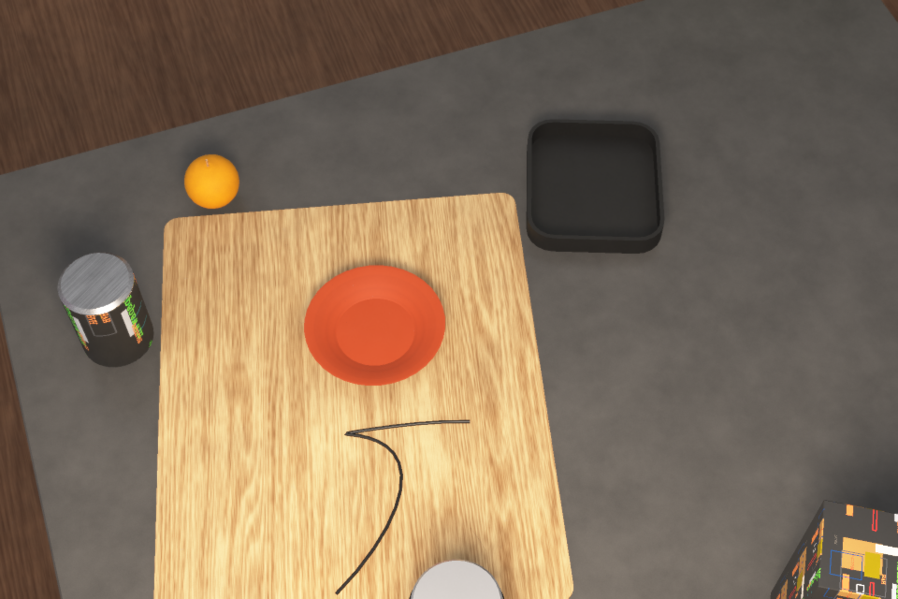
Q: dist the point at (461,261) to the tray @ (594,186)?
A: Approx. 0.18m.
Q: Which of the two, the can @ (106,309) or the tray @ (594,186), is further from the camera?
A: The tray.
Q: How long would a straight line from the plate @ (374,325) to the can @ (106,309) be?
A: Approx. 0.28m.
Q: Let me check the distance from the point at (341,42) to the point at (87,256).
A: Approx. 1.59m.
Q: Can you tell how far the plate @ (374,325) is from the camera?
A: Approx. 1.38m.
